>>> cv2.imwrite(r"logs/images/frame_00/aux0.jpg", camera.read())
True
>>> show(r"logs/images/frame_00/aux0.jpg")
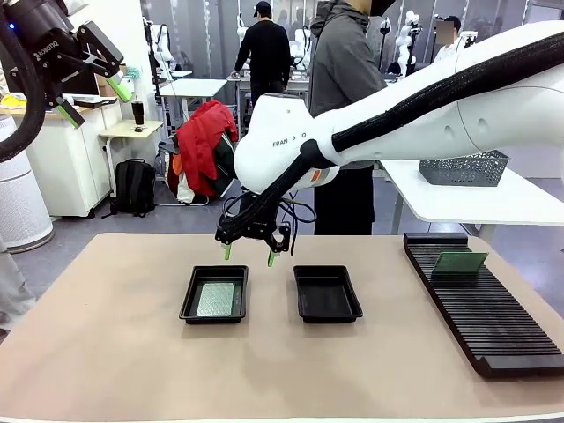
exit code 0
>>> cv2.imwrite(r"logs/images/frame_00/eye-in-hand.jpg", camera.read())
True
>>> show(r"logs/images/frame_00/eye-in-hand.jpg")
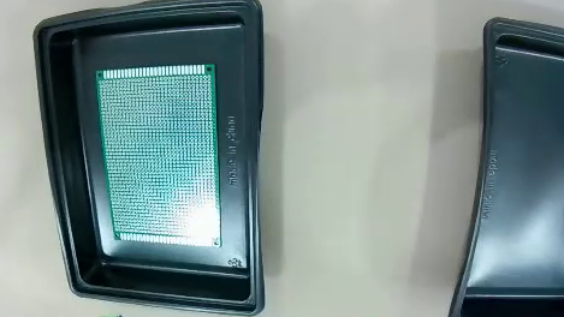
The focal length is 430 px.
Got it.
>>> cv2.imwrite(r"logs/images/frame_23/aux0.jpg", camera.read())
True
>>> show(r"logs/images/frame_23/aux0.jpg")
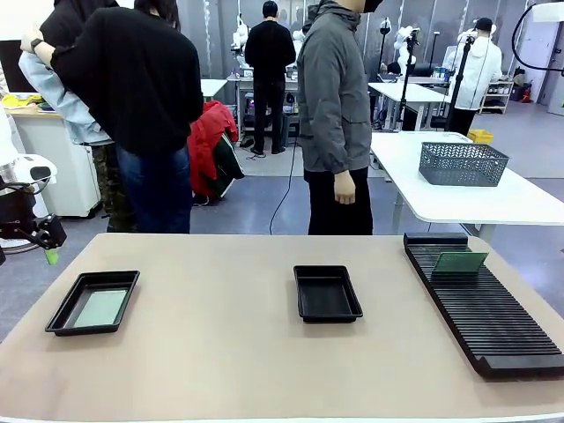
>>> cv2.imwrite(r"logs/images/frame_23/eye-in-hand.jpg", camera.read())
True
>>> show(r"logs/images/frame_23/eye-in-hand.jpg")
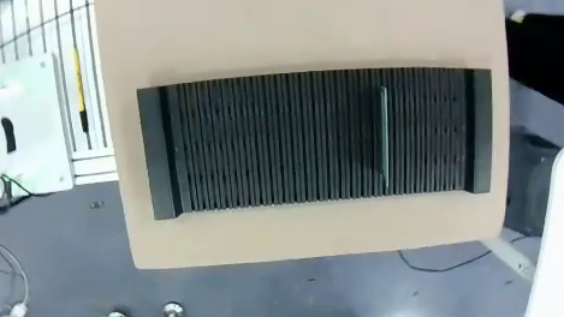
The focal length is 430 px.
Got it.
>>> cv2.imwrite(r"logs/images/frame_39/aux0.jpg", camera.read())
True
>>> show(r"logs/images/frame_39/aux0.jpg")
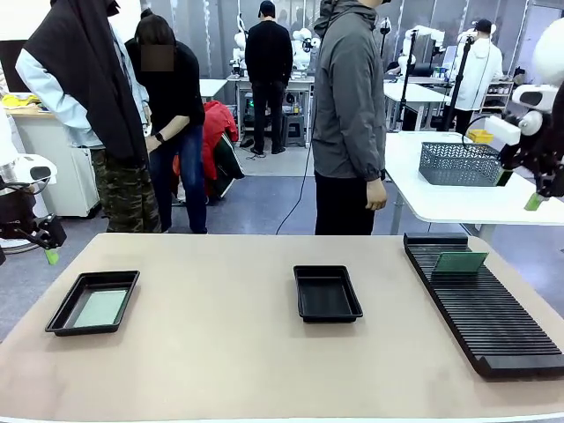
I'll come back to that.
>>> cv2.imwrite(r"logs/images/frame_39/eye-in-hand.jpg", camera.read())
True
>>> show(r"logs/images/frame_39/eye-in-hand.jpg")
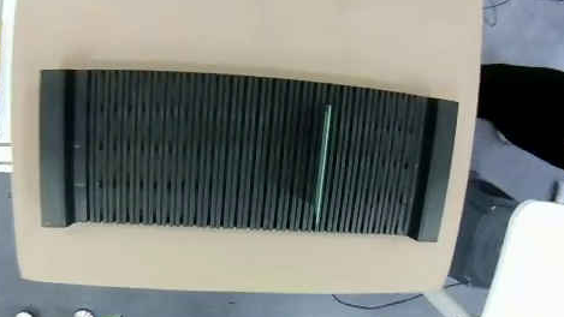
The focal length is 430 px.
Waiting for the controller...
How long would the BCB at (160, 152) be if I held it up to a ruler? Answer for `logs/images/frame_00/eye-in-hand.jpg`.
It's 11.8 centimeters long.
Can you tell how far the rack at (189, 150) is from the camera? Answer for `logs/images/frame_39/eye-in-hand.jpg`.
Around 47.7 centimeters.
